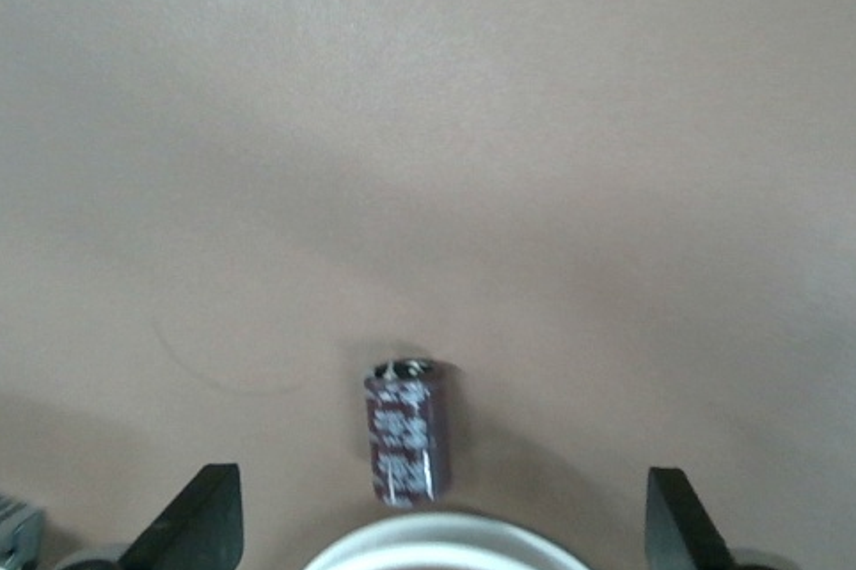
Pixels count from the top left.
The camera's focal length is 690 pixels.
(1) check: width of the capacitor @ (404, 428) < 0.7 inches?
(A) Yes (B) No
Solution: B
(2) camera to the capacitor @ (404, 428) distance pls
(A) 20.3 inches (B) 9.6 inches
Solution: B
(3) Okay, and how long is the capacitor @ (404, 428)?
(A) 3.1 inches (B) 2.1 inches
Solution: B
